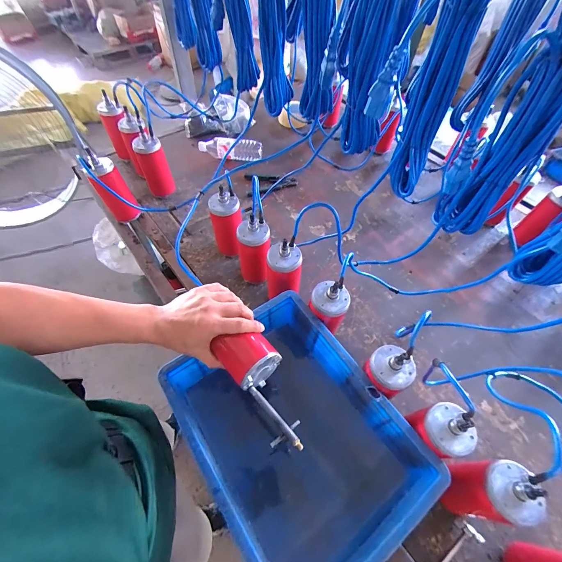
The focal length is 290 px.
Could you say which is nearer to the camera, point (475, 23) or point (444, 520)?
point (475, 23)

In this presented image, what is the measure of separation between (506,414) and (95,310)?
31.32 inches

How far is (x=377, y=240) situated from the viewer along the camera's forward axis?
85.5 cm

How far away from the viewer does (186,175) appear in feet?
3.416

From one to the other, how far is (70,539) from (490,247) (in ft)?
3.474

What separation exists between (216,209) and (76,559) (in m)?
0.589

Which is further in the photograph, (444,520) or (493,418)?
(493,418)

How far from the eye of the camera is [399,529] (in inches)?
15.49

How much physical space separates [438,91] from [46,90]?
145.9 cm

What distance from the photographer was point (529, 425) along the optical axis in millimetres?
597

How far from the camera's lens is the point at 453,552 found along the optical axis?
47.8 cm

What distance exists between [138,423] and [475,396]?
0.671 m

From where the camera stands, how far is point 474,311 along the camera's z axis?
742 millimetres

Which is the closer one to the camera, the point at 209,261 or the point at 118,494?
the point at 118,494

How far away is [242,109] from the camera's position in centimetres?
113.3

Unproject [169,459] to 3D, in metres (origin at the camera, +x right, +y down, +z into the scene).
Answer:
(-0.193, 0.308, 0.502)

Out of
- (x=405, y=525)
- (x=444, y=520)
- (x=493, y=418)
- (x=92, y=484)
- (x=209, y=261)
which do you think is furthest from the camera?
(x=209, y=261)

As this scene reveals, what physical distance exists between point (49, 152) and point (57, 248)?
48.9 centimetres

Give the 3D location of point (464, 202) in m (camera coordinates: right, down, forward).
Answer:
(0.288, -0.124, 0.457)

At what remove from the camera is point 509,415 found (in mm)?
609

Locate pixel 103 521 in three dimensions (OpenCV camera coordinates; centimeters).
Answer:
(-16.7, 22.6, 27.4)

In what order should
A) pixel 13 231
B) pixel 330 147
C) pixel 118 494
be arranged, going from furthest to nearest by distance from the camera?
1. pixel 13 231
2. pixel 330 147
3. pixel 118 494

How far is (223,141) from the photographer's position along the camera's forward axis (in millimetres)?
968
